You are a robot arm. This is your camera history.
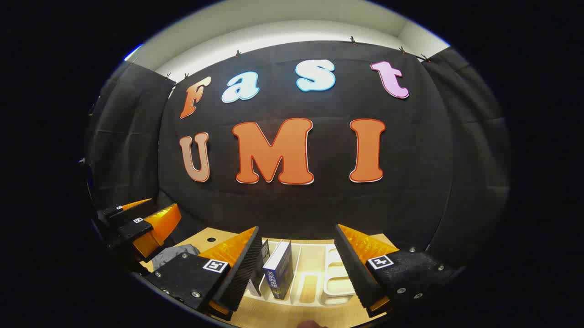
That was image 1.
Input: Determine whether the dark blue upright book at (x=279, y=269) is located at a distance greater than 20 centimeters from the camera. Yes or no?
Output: Yes
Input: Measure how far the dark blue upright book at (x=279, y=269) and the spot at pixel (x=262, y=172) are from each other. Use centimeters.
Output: 46.6 centimeters
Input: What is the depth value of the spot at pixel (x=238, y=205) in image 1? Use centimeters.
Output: 72.6 centimeters
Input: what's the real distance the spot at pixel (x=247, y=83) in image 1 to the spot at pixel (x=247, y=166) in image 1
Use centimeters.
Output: 50.6 centimeters
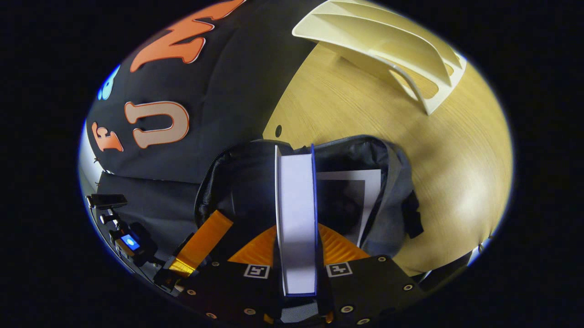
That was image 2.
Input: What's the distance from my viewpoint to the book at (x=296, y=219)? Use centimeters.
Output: 11.9 centimeters
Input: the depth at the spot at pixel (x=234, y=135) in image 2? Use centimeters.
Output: 64.6 centimeters
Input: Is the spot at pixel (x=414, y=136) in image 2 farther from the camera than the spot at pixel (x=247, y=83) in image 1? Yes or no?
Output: No
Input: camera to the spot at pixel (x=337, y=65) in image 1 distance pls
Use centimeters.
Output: 52.0 centimeters
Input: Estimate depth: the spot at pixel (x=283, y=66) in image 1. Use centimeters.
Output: 58.1 centimeters
